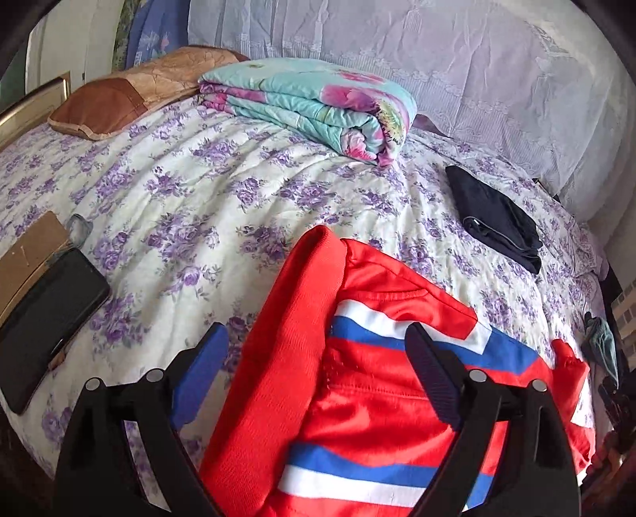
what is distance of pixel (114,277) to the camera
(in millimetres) 158 mm.
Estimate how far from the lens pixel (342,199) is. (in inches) 11.7 in.
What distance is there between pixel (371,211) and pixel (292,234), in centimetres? 11.1 cm.
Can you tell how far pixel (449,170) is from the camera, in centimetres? 50.1 cm.
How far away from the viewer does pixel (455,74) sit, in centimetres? 48.0 cm.
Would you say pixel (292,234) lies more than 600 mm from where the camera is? No.
